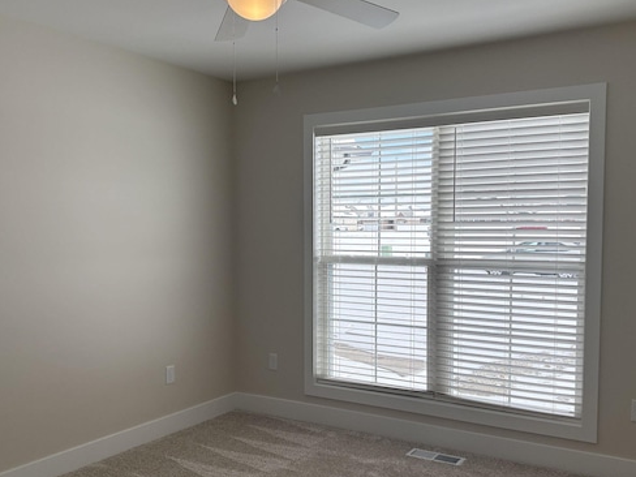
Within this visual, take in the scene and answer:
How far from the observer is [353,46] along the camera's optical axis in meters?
3.72

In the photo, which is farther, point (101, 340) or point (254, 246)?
point (254, 246)

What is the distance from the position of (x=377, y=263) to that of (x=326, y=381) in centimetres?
93

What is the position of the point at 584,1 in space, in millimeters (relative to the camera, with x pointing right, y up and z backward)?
(1283, 1138, -2916)

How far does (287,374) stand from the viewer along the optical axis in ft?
14.8

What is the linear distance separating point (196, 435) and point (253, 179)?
1891mm

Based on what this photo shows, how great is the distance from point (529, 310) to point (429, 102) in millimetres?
1435

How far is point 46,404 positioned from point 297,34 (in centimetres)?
252

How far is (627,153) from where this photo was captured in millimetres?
3229

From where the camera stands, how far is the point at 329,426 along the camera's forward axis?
425 centimetres

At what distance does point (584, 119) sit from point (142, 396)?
3.23 meters

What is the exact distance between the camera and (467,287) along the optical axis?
379cm

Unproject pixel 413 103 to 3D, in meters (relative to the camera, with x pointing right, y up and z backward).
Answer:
(0.62, 0.86, -3.91)

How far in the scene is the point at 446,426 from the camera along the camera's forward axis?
382 cm

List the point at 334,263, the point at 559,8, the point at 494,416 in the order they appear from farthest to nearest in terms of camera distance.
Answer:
the point at 334,263 → the point at 494,416 → the point at 559,8

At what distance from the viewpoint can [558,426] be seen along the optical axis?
3426mm

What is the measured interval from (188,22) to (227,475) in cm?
250

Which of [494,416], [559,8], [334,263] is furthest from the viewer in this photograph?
[334,263]

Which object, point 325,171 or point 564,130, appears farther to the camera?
point 325,171

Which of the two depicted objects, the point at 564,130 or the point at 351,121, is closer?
the point at 564,130

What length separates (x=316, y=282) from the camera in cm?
438

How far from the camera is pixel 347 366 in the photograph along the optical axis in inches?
169

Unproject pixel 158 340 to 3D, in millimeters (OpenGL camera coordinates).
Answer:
(-1078, -694, -4157)
